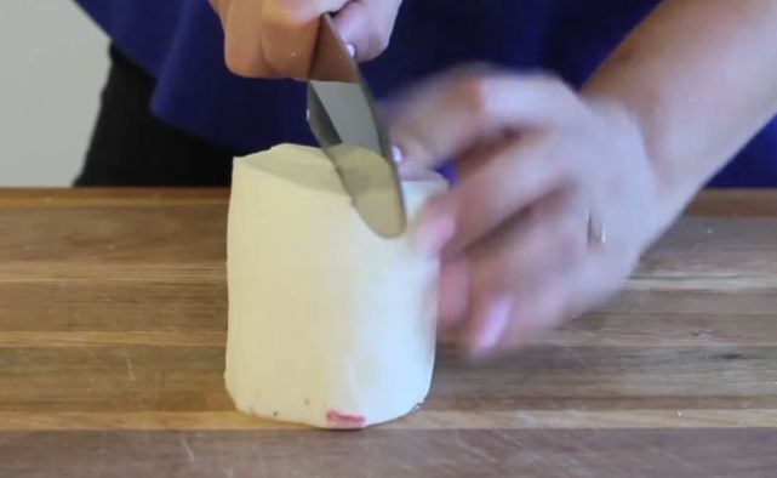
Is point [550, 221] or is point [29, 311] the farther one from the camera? Point [29, 311].
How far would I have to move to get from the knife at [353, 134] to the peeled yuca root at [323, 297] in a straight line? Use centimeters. Around 5.6 centimetres.
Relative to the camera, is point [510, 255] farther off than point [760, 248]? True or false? False.
